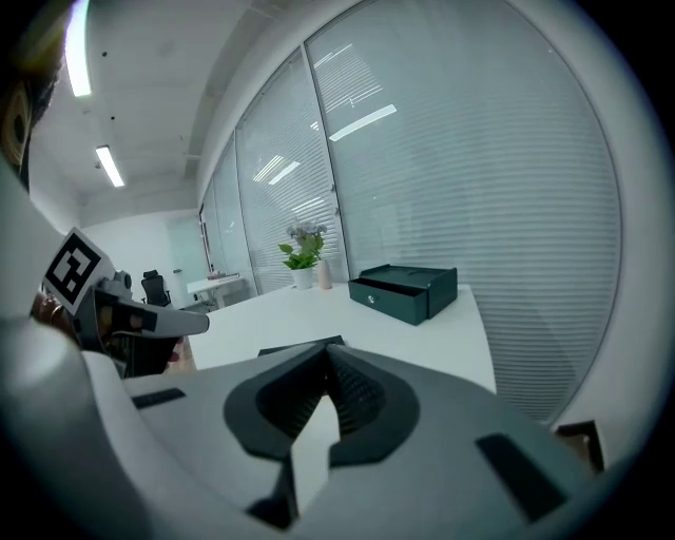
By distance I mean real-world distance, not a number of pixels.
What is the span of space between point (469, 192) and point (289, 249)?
0.692m

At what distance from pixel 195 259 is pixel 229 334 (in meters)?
4.023

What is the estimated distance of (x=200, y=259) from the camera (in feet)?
10.341

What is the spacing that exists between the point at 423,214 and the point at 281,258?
0.861 metres

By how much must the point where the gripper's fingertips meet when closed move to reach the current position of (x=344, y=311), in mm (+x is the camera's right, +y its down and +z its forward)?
(39, 61, 303)

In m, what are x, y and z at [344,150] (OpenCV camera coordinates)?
(0.051, -0.504, 0.586)

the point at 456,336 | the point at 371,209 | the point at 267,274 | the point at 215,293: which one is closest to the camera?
the point at 456,336

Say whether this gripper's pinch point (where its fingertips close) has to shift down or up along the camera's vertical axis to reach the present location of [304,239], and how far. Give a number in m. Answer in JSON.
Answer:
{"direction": "up", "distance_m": 0.170}

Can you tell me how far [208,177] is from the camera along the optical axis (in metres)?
2.002

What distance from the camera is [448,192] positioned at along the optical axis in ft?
1.313

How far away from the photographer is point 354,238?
660 mm

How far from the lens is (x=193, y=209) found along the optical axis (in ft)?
9.947

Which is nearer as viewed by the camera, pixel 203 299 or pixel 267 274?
pixel 267 274

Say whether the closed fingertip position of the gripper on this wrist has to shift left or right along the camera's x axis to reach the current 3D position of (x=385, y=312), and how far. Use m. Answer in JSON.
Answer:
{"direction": "right", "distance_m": 0.130}

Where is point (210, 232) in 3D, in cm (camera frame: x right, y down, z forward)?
(-220.5, -65.2, 243.9)

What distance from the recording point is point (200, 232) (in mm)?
3166

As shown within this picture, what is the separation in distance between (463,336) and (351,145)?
73.0 centimetres

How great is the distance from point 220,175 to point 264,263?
150.3cm

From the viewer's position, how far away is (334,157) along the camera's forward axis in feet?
2.041

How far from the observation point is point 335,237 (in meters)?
0.709

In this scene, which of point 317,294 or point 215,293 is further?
point 215,293

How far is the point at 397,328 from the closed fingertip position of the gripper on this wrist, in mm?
235

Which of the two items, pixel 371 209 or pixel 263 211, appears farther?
pixel 263 211

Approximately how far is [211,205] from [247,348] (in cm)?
278.4

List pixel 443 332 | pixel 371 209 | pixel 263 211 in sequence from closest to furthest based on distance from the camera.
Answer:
pixel 443 332, pixel 371 209, pixel 263 211

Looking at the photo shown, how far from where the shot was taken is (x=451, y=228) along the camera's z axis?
42.1cm

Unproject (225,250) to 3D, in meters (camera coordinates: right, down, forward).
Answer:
(-1.448, -0.244, 1.914)
